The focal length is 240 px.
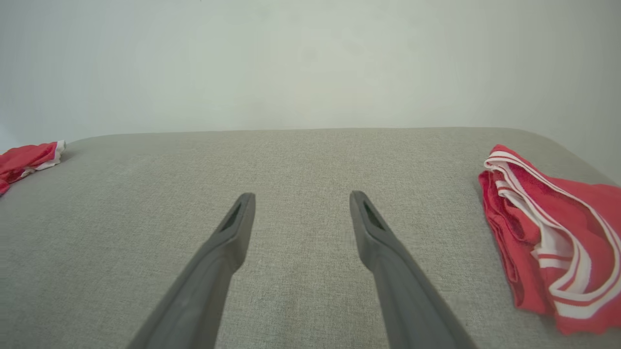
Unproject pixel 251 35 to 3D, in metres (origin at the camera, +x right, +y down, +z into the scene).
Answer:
(-0.133, -0.348, 0.517)

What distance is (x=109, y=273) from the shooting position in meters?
0.214

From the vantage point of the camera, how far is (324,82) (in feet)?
1.807

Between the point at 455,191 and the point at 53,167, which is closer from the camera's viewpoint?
the point at 455,191

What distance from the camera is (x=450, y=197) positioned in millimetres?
254

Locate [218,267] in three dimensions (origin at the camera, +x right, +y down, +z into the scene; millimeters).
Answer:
(-29, 24, 72)

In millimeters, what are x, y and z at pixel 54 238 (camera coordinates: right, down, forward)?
(-291, 54, 252)

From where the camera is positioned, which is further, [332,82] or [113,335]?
[332,82]

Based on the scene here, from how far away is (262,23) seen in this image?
0.500m

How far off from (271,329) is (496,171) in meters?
0.255

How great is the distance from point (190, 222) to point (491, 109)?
2.117 ft

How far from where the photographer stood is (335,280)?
0.635 ft

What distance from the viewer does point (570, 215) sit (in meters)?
0.190

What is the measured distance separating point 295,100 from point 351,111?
0.466 ft

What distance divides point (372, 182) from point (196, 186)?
0.222 metres

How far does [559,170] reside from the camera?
0.954 ft

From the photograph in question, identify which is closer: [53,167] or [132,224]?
[132,224]

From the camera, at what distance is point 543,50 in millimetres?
444

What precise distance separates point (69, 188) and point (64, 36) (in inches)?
21.79

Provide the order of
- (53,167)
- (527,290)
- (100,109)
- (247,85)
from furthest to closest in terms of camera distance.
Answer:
(100,109), (247,85), (53,167), (527,290)

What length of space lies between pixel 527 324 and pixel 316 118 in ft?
1.789

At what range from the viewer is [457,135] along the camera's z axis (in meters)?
0.384

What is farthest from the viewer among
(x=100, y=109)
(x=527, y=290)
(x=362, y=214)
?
(x=100, y=109)
